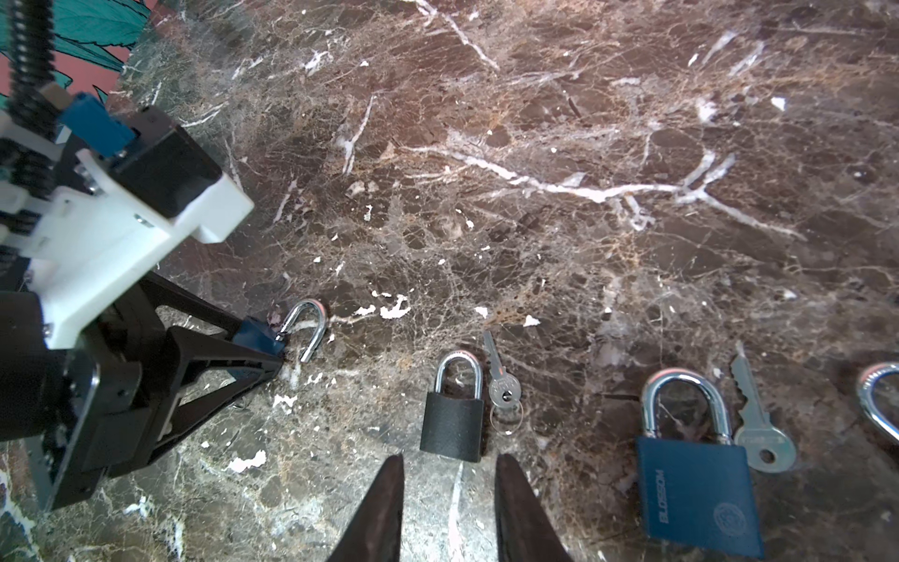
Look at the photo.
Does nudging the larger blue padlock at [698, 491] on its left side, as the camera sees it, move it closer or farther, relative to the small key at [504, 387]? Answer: Farther
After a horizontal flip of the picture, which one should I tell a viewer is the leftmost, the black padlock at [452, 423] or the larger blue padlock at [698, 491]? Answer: The larger blue padlock
